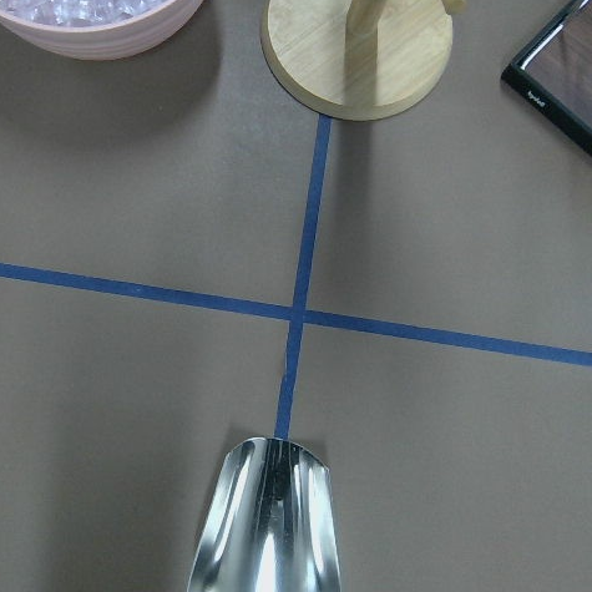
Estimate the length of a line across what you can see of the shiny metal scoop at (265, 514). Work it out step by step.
True size: about 8.3 cm
Opposite edges: (208, 514), (332, 514)
Size in pixels = 332 - 208 = 124 px
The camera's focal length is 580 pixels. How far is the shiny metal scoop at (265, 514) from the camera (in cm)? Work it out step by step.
Depth = focal length * true size / size in pixels = 580 * 8.3 / 124 = 38.8 cm
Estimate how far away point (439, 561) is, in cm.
39.6
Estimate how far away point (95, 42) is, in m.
0.372
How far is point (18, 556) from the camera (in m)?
0.394
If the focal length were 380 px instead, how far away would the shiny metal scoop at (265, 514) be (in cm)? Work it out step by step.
Depth = focal length * true size / size in pixels = 380 * 8.3 / 124 = 25.4 cm
